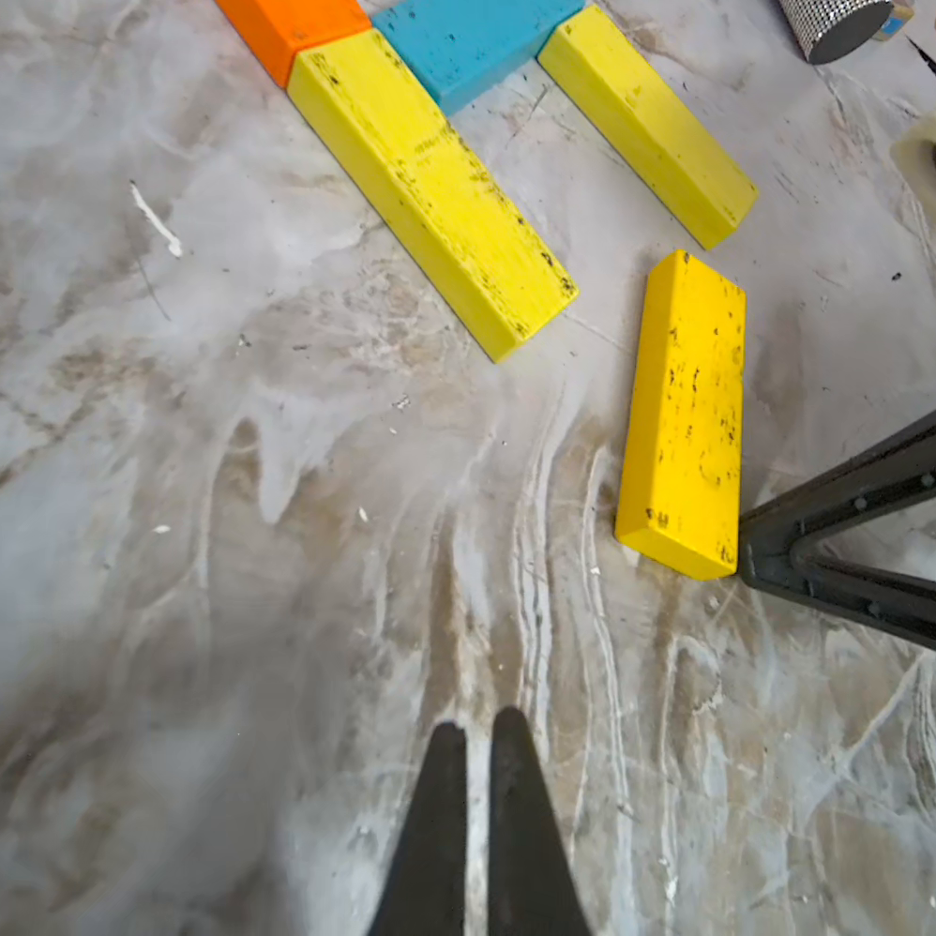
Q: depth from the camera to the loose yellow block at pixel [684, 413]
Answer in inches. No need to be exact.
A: 7 in
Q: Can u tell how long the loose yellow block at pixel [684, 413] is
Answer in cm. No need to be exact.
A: 9 cm
